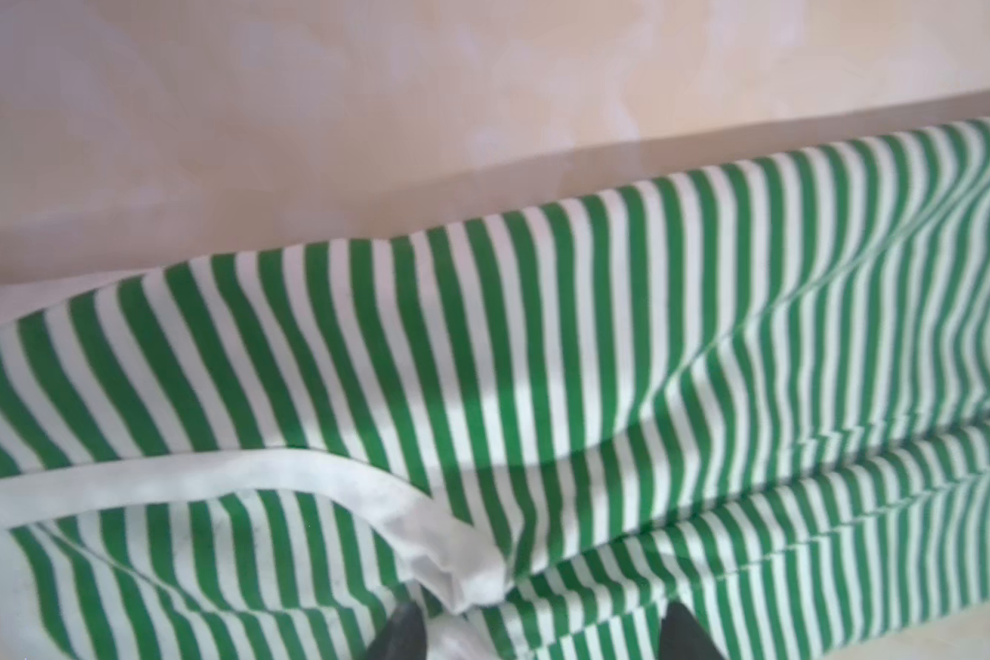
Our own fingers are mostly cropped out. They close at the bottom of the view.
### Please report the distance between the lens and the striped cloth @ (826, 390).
The camera sees the striped cloth @ (826, 390) at a depth of 15.9 centimeters.

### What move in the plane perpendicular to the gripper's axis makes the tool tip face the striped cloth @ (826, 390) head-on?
The planar move that aligns the end effector with the striped cloth @ (826, 390) is 9.3 centimeters to the right and 0.5 centimeters up.

